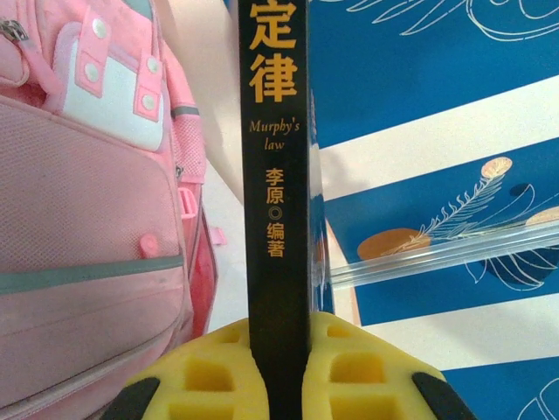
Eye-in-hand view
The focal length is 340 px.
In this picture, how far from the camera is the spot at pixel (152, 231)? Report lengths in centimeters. 26.6
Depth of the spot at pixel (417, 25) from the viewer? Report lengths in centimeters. 39.6
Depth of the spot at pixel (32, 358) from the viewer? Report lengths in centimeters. 16.0
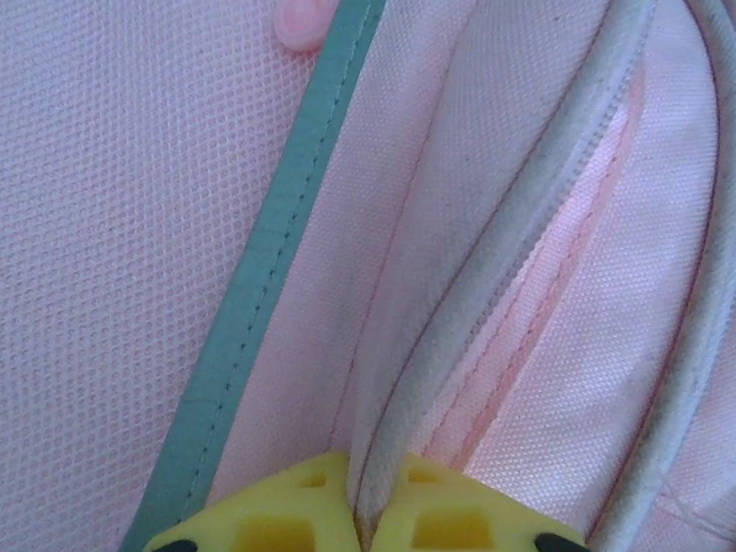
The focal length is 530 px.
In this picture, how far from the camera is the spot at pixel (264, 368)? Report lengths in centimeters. 9.9
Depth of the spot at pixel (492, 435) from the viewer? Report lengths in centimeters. 9.2
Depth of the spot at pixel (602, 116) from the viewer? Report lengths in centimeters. 7.8
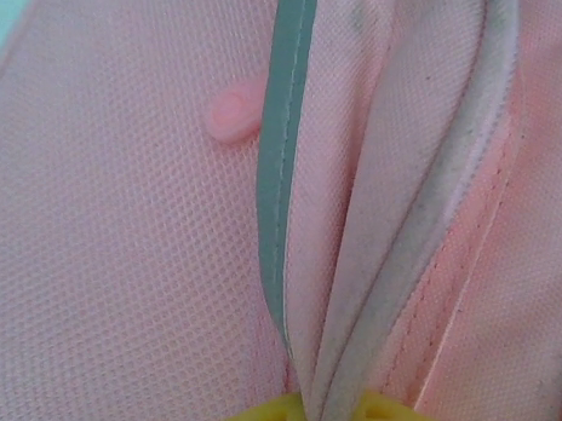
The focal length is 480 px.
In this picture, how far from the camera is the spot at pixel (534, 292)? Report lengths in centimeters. 10.8
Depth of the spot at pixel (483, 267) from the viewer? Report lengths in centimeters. 11.6
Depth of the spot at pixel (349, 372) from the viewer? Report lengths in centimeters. 7.7
